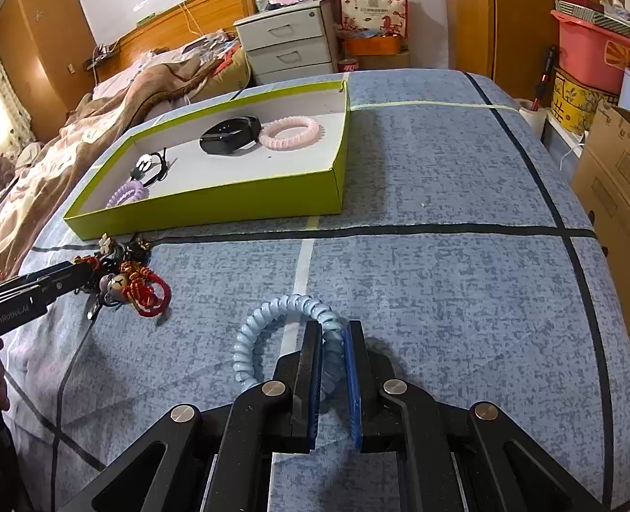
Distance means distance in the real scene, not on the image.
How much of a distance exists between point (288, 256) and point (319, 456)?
0.104 metres

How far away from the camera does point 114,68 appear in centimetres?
150.1

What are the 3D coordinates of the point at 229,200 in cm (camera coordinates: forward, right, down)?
(17.5, -5.3, -3.4)

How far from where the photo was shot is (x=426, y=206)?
16.4 cm

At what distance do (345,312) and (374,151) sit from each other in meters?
0.132

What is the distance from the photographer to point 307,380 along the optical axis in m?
0.080

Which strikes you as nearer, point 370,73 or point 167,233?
point 167,233

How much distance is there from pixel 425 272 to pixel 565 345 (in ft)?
0.269

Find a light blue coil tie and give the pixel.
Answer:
(265, 323)

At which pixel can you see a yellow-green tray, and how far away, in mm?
[217, 210], 183 mm

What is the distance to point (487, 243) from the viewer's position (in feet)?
0.456

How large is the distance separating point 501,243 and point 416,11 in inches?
67.54

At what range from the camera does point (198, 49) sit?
1.174 metres

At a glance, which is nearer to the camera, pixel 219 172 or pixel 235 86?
pixel 219 172

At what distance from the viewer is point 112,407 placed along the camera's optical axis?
0.123m

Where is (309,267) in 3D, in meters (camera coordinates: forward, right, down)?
(0.156, -0.003, 0.006)

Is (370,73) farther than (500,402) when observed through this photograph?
Yes

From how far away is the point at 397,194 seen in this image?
0.577 feet

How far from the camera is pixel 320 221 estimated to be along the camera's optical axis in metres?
0.176
